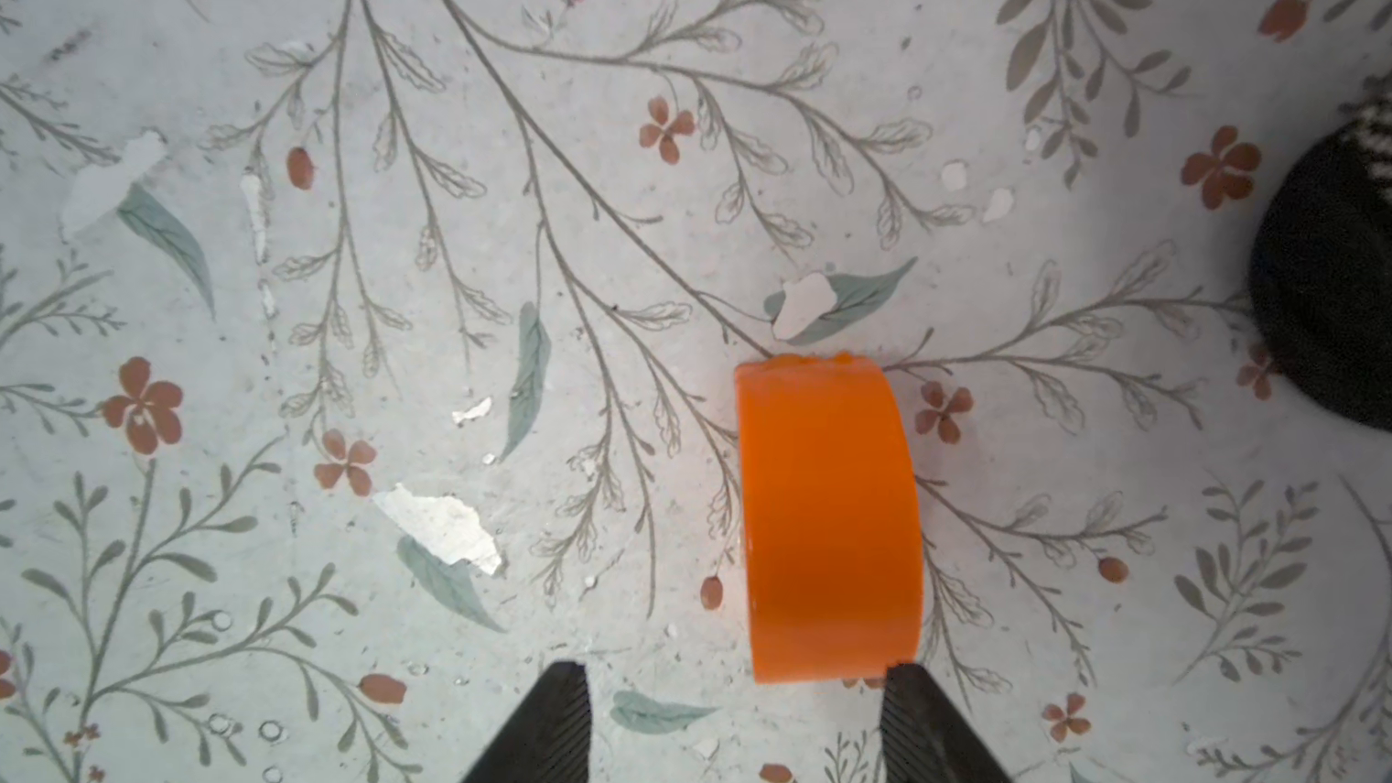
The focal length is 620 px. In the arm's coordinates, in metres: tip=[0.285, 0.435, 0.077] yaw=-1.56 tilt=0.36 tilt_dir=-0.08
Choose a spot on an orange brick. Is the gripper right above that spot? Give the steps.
Orange brick: pixel (828, 521)
Going straight down, the gripper lands at: (729, 546)
Gap right in the picture ≈ 0.017 m
Gap up in the picture ≈ 0.020 m
Picture right, in the arm's axes = (cos(yaw), sin(yaw)) = (cos(-1.56), sin(-1.56)) = (0.011, -1.000)
Picture up, in the arm's axes = (-sin(yaw), cos(yaw)) = (1.000, 0.011)
Move = gap right × picture right + gap up × picture up = 0.017 × (0.011, -1.000) + 0.020 × (1.000, 0.011) = (0.020, -0.017) m
New position = tip + move = (0.285, 0.435) + (0.020, -0.017) = (0.305, 0.418) m
Distance to move = √(0.020² + (-0.017)²) = 0.026 m
Lined up (within 0.02 m)? 0.026 ≥ 0.02, so no
